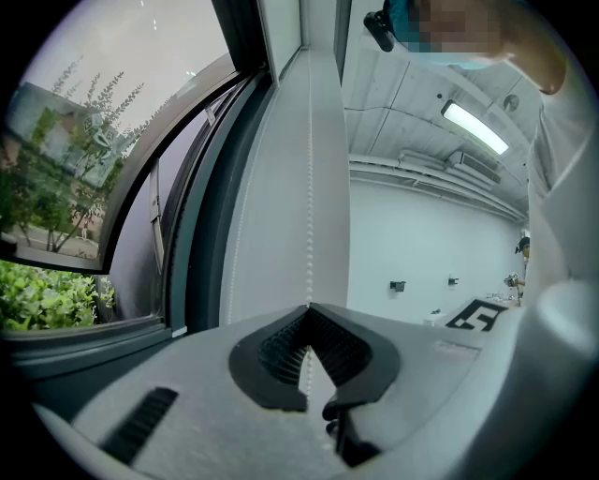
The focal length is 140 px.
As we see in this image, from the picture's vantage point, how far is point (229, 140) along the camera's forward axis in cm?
26.3

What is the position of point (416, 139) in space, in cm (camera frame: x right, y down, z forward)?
(145.1, -126.2, 126.1)

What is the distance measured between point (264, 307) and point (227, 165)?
28.3cm

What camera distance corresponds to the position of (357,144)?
1.620m

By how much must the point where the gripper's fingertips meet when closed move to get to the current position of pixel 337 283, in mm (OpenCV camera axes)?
(51, 21, 116)

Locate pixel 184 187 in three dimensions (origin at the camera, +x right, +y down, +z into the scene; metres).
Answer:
(-0.196, -0.085, 0.189)

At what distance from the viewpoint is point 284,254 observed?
244mm

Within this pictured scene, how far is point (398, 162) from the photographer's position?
137.7cm

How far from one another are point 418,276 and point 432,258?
37.7 centimetres

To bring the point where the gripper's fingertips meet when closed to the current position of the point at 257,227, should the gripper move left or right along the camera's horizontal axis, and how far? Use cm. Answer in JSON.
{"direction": "left", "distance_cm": 9.1}

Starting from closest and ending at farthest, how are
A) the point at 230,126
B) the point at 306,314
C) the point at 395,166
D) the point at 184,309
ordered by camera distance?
the point at 306,314
the point at 184,309
the point at 230,126
the point at 395,166

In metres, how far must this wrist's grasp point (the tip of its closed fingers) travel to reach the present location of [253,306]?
0.167

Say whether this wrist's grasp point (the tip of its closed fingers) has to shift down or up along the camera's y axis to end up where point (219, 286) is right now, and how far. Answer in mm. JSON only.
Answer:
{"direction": "down", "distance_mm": 34}

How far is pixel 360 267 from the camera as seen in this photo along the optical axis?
165.7cm

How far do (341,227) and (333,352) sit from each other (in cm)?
19.9

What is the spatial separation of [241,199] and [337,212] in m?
0.195

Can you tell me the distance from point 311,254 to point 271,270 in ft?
0.243

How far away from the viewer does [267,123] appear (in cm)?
31.4

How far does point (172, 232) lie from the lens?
0.175 meters

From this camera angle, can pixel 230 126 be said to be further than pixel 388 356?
Yes

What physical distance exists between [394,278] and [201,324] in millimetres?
1997

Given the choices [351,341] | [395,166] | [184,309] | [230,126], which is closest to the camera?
[351,341]

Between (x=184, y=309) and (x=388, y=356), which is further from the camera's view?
(x=184, y=309)

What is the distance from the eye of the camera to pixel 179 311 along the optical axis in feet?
0.552

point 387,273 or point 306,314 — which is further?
point 387,273

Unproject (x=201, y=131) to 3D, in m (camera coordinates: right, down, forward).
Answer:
(-0.260, -0.279, 0.267)

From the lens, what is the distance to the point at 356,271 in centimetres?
165.2
